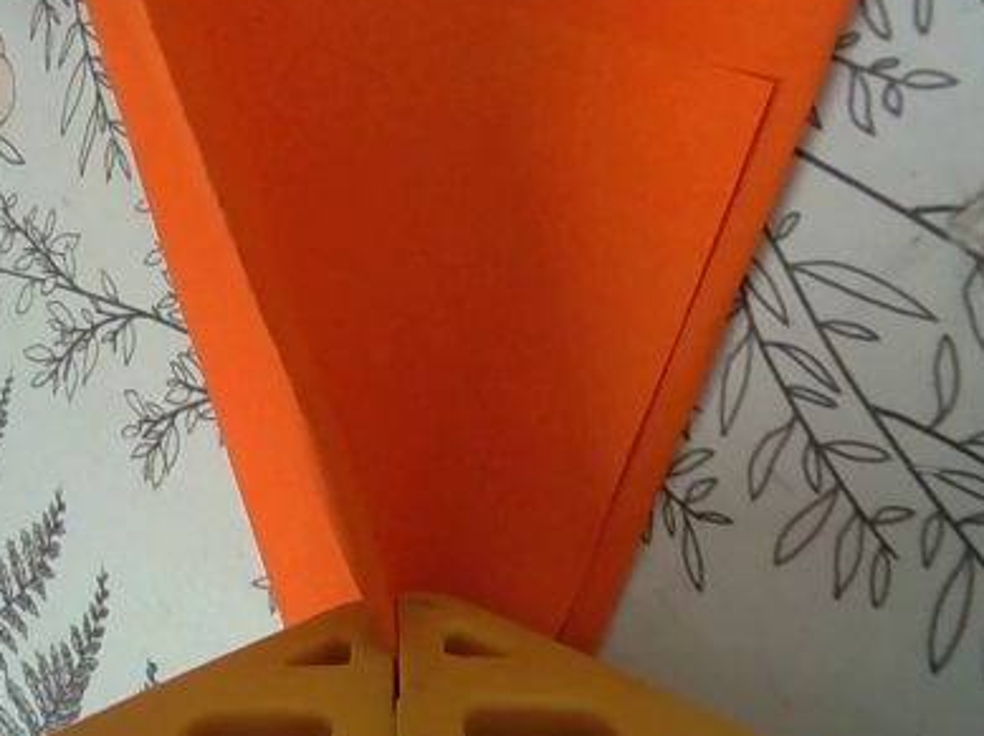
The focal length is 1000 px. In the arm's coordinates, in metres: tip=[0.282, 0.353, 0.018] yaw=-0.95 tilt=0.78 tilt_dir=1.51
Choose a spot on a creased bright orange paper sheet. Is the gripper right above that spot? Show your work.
Creased bright orange paper sheet: at (466, 61)
Going straight down, the gripper lands at: (420, 638)
Error right in the picture ≈ 0.011 m
Error up in the picture ≈ 0.053 m
Picture right, in the arm's axes = (cos(yaw), sin(yaw)) = (cos(-0.95), sin(-0.95)) = (0.582, -0.813)
Picture up, in the arm's axes = (-sin(yaw), cos(yaw)) = (0.813, 0.582)
Move = error right * picture right + error up * picture up = 0.011 * (0.582, -0.813) + 0.053 * (0.813, 0.582) = (0.049, 0.022) m
Target = tip + move = (0.282, 0.353) + (0.049, 0.022) = (0.331, 0.375) m
Length of the move = sqrt(0.049^2 + 0.022^2) = 0.054 m
Lined up (within 0.02 m)? 0.054 >= 0.02, so no
